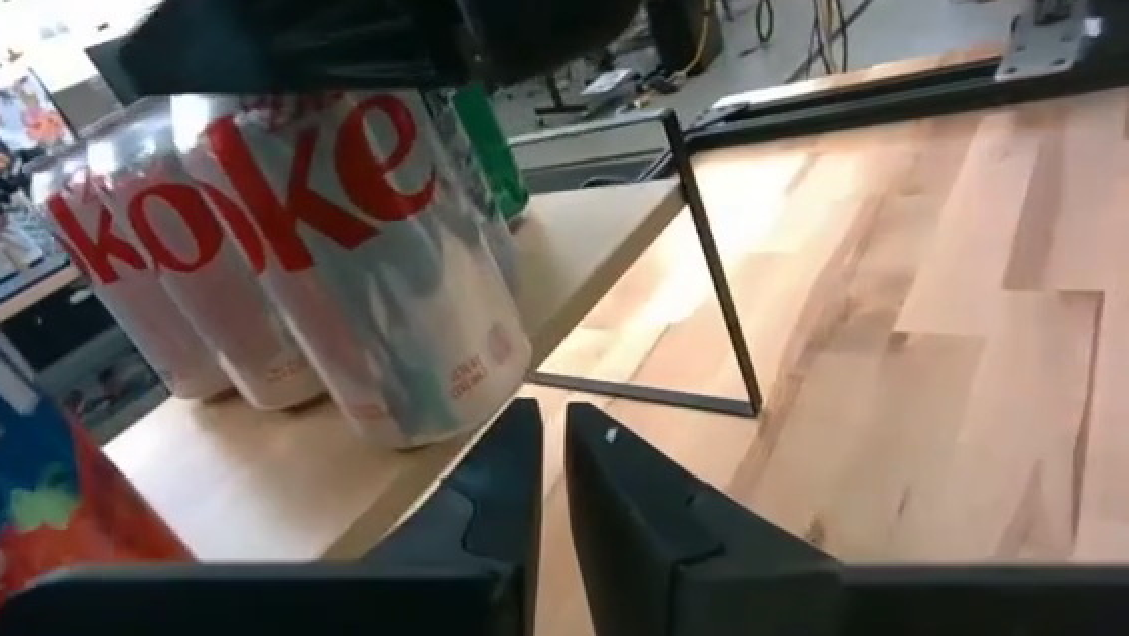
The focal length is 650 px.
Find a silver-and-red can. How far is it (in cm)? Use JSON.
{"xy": [382, 279], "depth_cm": 17.5}
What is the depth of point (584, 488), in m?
0.086
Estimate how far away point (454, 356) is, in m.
0.195
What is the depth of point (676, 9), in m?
4.141
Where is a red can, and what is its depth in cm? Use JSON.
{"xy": [111, 259], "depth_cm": 26.1}
